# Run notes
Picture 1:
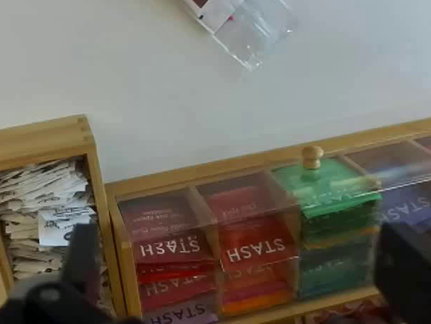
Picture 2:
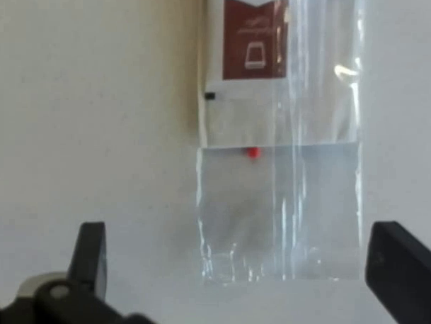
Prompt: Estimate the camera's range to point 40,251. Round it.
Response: Around 18 centimeters.

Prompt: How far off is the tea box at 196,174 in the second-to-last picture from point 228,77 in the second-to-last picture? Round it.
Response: Estimated: 9 centimeters.

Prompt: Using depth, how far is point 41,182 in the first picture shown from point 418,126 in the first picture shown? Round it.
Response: ~36 centimeters

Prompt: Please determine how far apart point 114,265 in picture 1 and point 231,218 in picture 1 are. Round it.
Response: approx 10 centimeters

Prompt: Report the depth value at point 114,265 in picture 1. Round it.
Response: I'd estimate 39 centimeters.

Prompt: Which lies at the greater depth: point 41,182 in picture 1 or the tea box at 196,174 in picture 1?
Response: The tea box at 196,174 in picture 1 is more distant.

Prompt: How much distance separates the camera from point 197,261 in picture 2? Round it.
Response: Somewhere near 19 centimeters.

